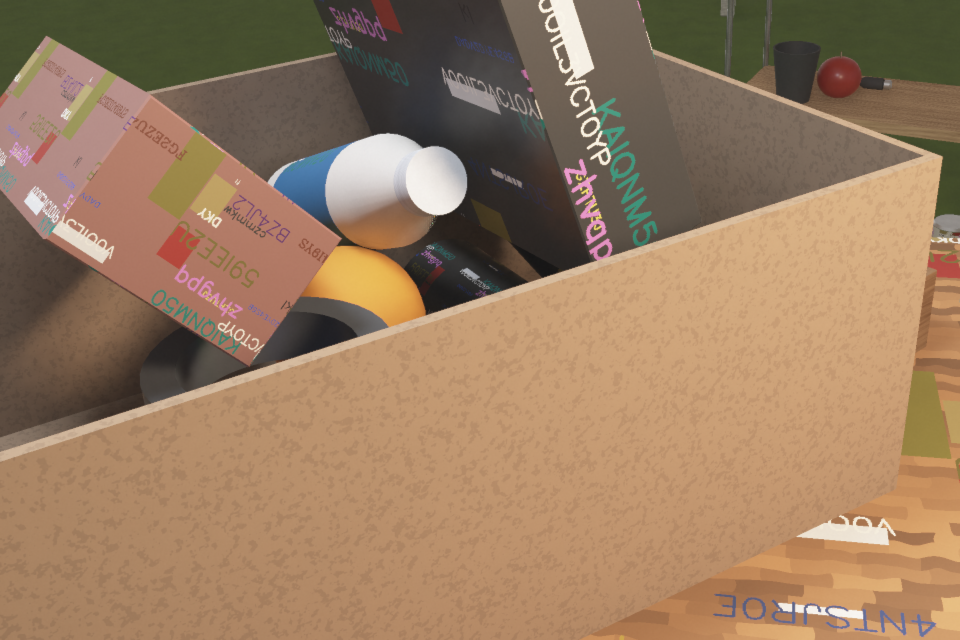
- Which is nearer to us in this shot, the bottle located at [376, 189] or the box located at [153, 202]?
= box
- Distance to the spot at pixel [658, 338] exceeds distance to the spot at pixel [265, 498] by how much in meters? Just the number.
= 0.066
- What's farther from the viewpoint: the spot at pixel [138, 308] or the spot at pixel [237, 399]?
= spot at pixel [138, 308]
- So how far is the box located at [153, 202] from the bottle located at [376, 189] in meters? Just the number.
= 0.129
- What distance separates the spot at pixel [84, 18] from the camera in meters? Just the number.
= 4.082
